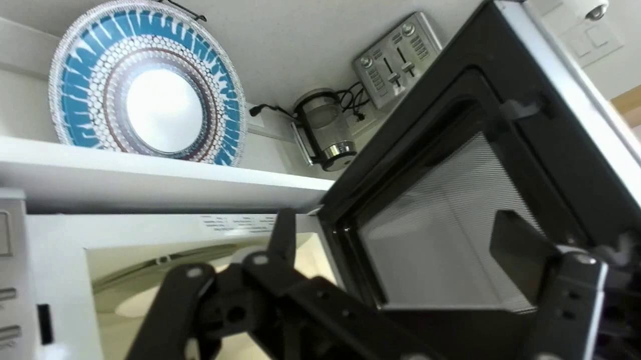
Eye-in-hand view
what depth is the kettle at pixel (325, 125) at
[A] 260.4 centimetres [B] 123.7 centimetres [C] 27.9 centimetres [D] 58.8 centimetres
B
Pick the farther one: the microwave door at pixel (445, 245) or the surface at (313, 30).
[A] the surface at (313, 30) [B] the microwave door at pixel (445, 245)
A
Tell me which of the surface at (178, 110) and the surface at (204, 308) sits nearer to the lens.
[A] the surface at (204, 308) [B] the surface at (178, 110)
A
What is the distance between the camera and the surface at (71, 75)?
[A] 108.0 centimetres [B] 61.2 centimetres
B
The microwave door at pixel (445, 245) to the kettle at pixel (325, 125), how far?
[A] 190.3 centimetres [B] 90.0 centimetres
B
